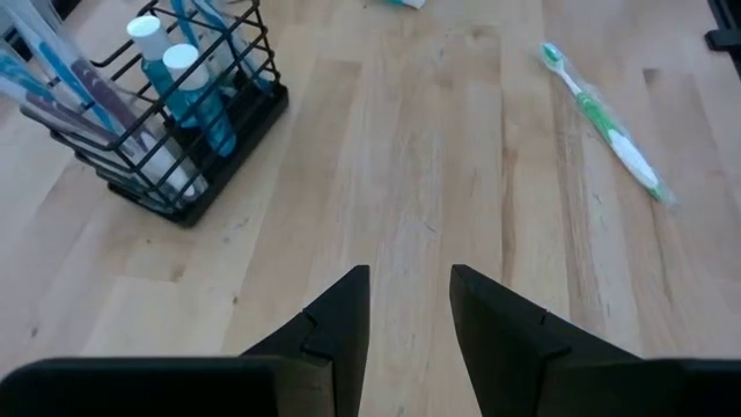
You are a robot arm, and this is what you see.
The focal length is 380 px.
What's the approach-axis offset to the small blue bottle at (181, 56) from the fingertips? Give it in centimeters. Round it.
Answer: 16
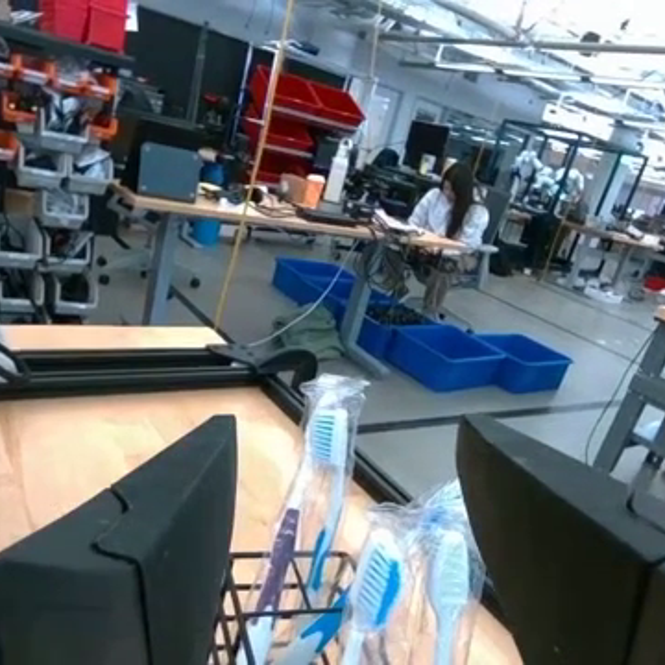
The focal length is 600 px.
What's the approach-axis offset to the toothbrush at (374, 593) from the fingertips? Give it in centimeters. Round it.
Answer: 6
